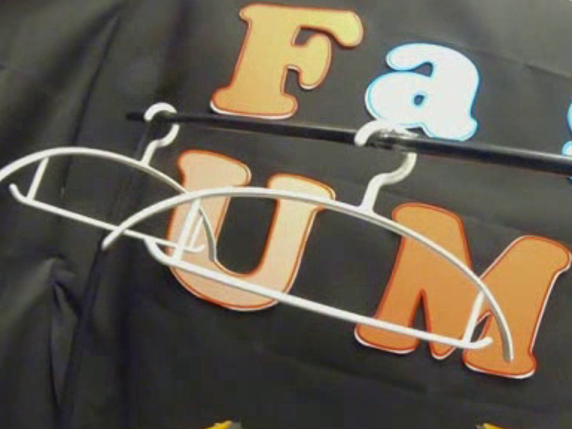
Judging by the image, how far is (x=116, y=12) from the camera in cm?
108.1

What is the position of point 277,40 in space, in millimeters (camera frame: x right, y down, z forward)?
(-29, -435, 994)

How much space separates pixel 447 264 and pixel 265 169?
1.319ft

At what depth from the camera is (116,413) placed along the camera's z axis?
3.192 feet

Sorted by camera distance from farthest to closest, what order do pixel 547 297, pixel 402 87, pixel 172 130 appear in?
pixel 402 87 > pixel 547 297 > pixel 172 130

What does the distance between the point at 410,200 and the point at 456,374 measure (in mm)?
385

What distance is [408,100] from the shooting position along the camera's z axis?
0.912m

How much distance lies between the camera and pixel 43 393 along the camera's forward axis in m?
0.900

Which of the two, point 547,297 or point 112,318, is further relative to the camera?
point 112,318

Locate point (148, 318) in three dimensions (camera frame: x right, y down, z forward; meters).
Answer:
(-0.305, 0.252, 0.986)

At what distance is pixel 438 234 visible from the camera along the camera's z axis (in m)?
0.833

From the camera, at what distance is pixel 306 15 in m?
0.996

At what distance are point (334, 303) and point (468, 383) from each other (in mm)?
309

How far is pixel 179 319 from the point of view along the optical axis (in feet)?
3.162

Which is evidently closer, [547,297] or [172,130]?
[172,130]

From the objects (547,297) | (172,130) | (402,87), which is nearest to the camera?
(172,130)

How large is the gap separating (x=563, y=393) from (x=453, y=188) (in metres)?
0.509

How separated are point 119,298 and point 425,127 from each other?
0.776m

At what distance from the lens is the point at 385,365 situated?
0.837 m

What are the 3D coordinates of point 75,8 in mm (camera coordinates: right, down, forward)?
(-501, -520, 918)

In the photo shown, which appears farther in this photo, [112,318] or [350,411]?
[112,318]

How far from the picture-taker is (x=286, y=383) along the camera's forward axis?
0.875 meters

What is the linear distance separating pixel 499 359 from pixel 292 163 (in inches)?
22.81
